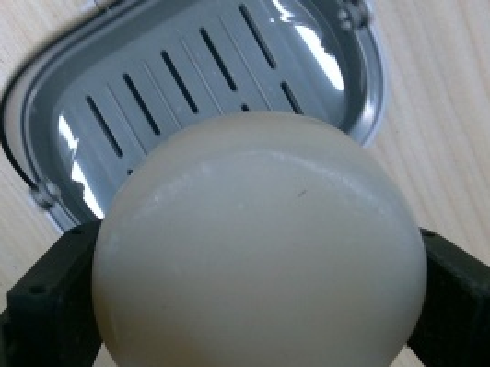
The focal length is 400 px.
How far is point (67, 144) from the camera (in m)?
0.179
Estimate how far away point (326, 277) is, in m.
0.071
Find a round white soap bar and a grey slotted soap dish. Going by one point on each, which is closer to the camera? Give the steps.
Round white soap bar: at (258, 268), depth ≈ 7.0 cm
Grey slotted soap dish: at (166, 63), depth ≈ 17.1 cm
Depths: 7.0 < 17.1
Closer: round white soap bar
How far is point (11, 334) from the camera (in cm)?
6.7
